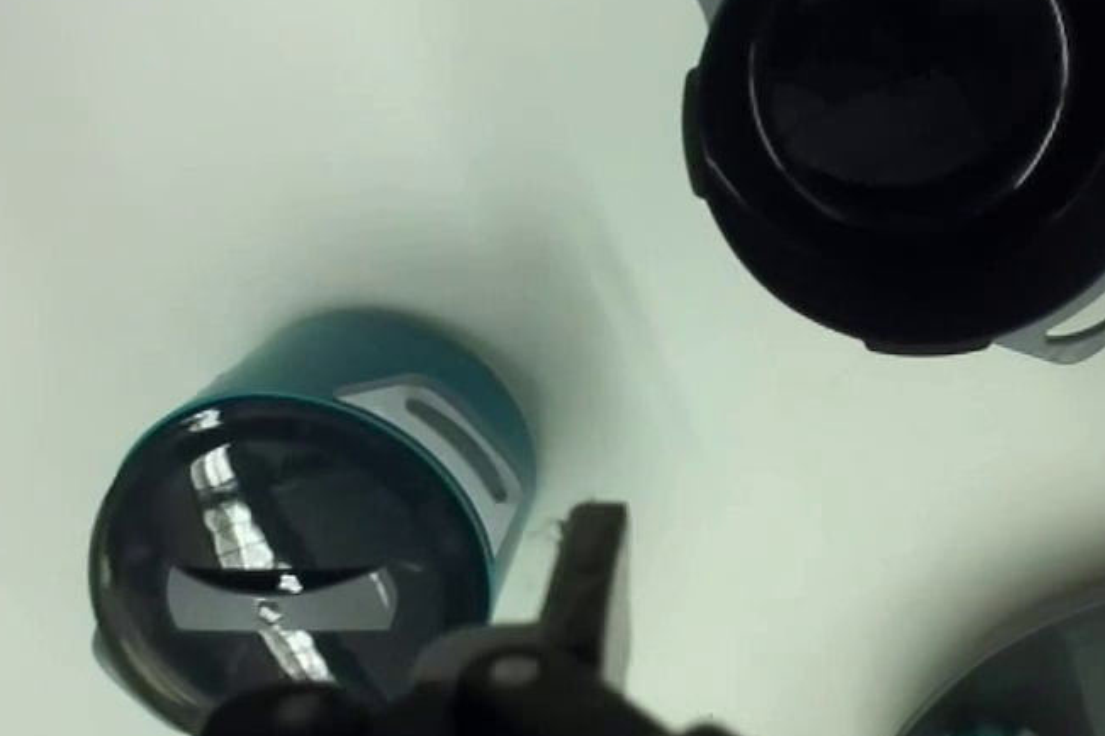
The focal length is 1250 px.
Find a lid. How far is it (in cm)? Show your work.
Position in the image: (286, 562)
Edge pixels: (90, 582), (475, 523)
Size in pixels = √((475 − 90)² + (582 − 523)²) = 389 px
True size ≈ 11.3 cm
Depth = focal length × true size ÷ size in pixels = 1250 × 11.3 ÷ 389 = 36.3 cm
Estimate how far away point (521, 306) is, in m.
0.41
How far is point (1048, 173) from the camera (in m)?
0.36
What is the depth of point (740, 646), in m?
0.45
